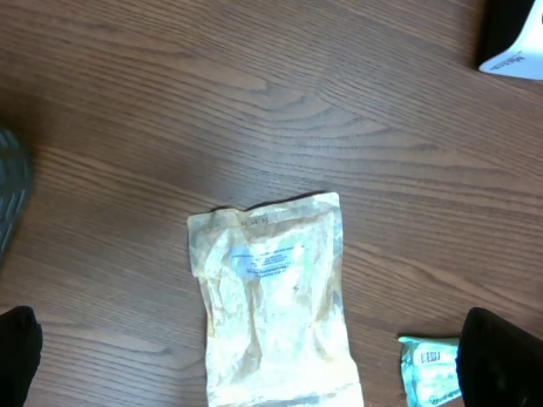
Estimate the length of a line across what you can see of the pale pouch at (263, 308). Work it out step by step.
True size ≈ 13.6 cm
Endpoints: (207, 315), (341, 300)
Apparent size = sqrt((341 - 207)^2 + (315 - 300)^2) = 135 px
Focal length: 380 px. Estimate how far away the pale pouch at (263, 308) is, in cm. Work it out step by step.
Depth = focal length * true size / apparent size = 380 * 13.6 / 135 = 38.3 cm
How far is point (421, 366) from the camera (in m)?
0.39
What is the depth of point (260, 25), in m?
0.36
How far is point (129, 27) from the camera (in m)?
0.35
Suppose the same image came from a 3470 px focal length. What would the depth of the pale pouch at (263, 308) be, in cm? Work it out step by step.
Depth = focal length * true size / apparent size = 3470 * 13.6 / 135 = 349.6 cm
